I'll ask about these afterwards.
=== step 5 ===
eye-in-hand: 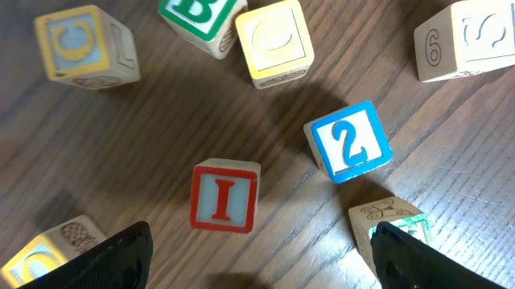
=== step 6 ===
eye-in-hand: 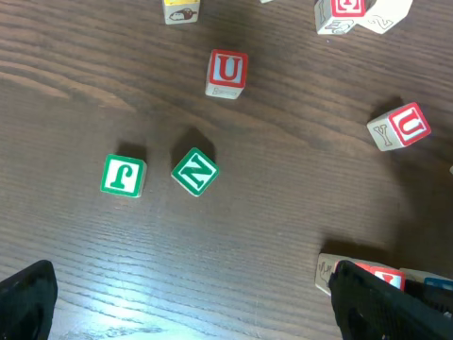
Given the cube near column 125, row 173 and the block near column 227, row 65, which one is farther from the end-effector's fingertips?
block
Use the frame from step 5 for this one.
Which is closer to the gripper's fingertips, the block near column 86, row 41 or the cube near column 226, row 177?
cube
